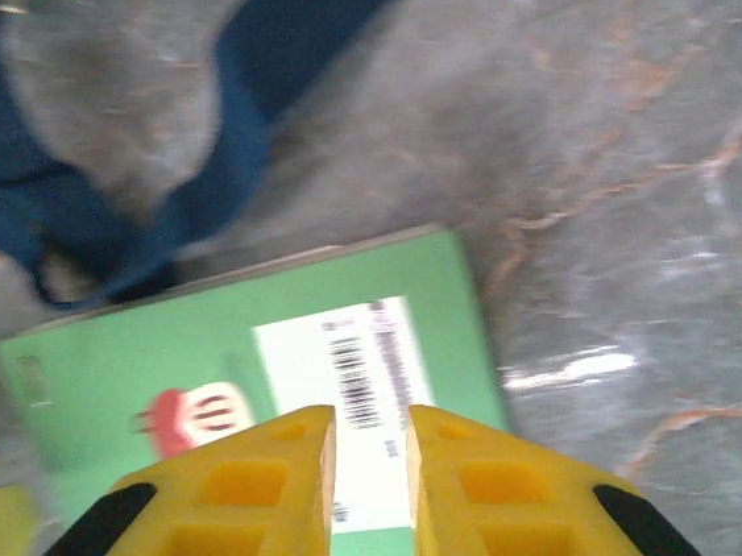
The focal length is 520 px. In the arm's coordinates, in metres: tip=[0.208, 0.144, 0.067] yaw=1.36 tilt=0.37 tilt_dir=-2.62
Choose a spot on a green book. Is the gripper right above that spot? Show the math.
Green book: pixel (364, 328)
Where the gripper would land: (412, 346)
Gap right in the image ~ -0.012 m
Gap up in the image ~ 0.004 m
Image right, in the arm's axes = (cos(yaw), sin(yaw)) = (cos(1.36), sin(1.36)) = (0.209, 0.978)
Image up, in the arm's axes = (-sin(yaw), cos(yaw)) = (-0.978, 0.209)
Move = gap right * image right + gap up * image up = -0.012 * (0.209, 0.978) + 0.004 * (-0.978, 0.209) = (-0.006, -0.011) m
Target = tip + move = (0.208, 0.144) + (-0.006, -0.011) = (0.202, 0.133) m
Length of the move = sqrt((-0.006)**2 + (-0.011)**2) = 0.013 m
Lined up (within 0.02 m)? 0.013 < 0.02, so yes
